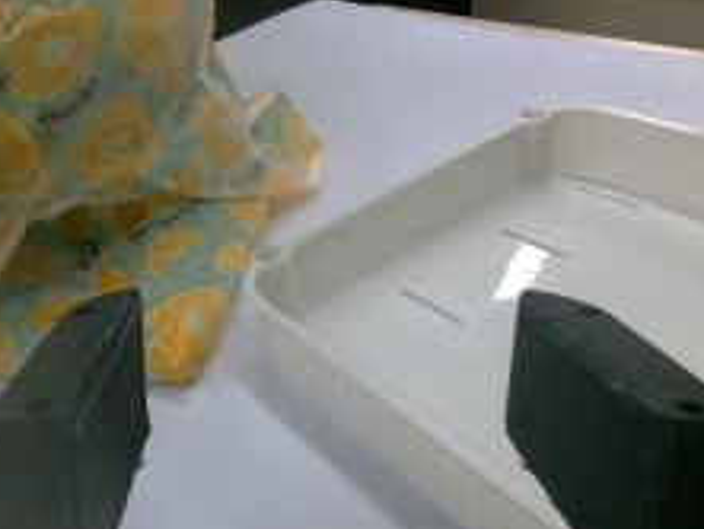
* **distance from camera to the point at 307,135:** 42 cm
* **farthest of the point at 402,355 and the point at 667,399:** The point at 402,355
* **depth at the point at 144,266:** 31 cm
